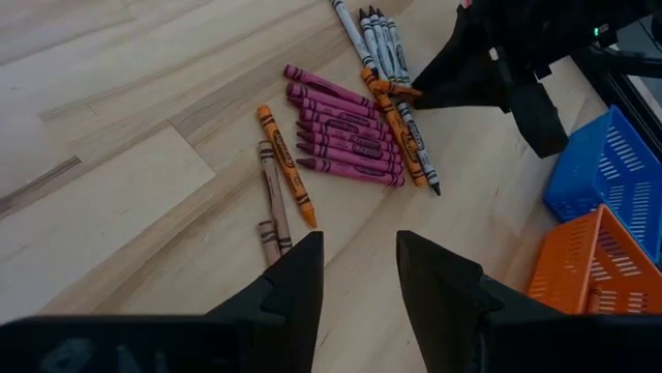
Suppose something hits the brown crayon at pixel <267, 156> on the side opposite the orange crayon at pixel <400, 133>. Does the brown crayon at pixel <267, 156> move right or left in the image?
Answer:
Right.
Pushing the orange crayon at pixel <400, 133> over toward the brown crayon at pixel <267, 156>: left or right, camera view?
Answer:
Left.
